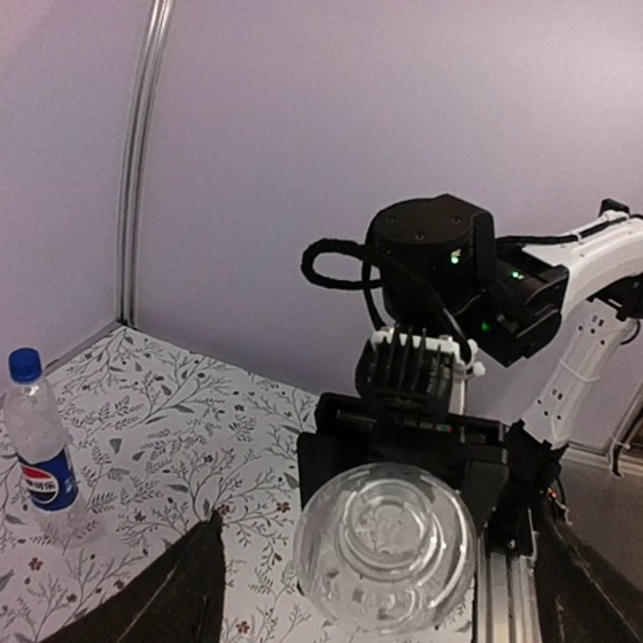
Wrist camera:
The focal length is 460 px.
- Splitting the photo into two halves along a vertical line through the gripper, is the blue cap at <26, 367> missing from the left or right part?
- right
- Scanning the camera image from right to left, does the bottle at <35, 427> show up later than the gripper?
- yes
